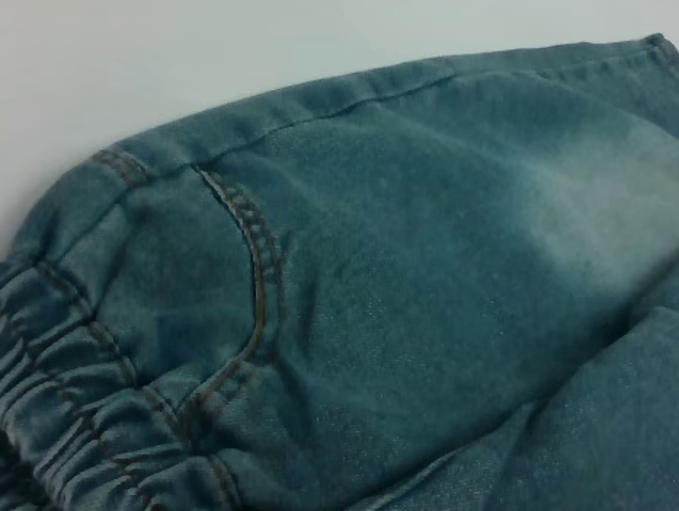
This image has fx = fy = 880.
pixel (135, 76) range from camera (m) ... 0.31
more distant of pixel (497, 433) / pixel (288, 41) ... pixel (288, 41)
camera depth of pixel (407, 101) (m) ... 0.37
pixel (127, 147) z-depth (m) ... 0.28
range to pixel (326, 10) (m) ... 0.39
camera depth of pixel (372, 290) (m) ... 0.30
